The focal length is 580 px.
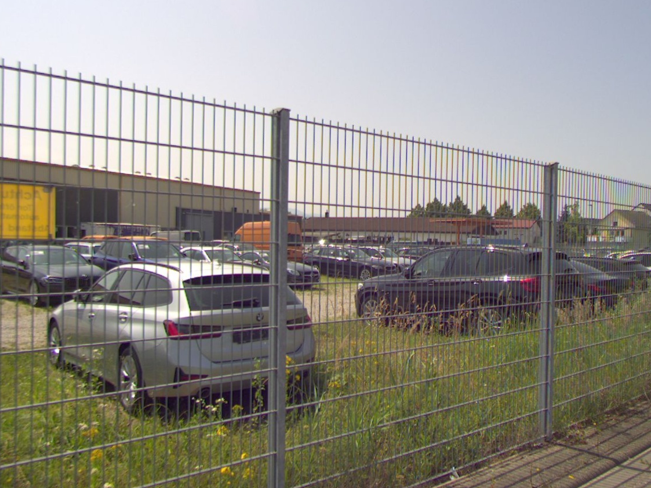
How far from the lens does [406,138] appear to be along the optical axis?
130 inches

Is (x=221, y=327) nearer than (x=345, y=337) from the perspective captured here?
Yes

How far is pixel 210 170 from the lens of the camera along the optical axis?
2.58 metres

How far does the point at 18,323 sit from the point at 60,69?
10916 millimetres

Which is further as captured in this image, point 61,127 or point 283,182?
point 283,182

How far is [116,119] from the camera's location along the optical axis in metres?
2.34

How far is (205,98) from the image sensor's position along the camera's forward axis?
259 centimetres

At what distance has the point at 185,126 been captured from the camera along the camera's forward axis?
2541 mm

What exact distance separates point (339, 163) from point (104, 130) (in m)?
1.23

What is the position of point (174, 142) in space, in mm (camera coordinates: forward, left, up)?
(2482, 641, 415)

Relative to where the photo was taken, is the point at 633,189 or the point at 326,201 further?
the point at 633,189

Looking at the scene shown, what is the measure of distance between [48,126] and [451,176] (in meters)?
2.28

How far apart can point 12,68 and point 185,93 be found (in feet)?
2.15

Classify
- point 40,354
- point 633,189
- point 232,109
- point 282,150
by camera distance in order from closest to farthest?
point 232,109 < point 282,150 < point 633,189 < point 40,354

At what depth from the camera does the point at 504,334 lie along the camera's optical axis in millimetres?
6830

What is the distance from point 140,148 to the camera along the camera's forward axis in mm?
2423

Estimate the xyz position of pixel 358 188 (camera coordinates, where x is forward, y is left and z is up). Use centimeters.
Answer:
(313, -18, 29)

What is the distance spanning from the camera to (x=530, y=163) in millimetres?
4155

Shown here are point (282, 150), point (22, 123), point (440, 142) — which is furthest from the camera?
point (440, 142)

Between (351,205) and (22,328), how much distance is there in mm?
10035

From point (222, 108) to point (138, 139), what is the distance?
0.40m

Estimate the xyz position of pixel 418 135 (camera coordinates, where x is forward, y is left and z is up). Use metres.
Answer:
(3.37, -0.55, 0.61)

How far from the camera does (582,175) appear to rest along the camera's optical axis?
4.61 metres
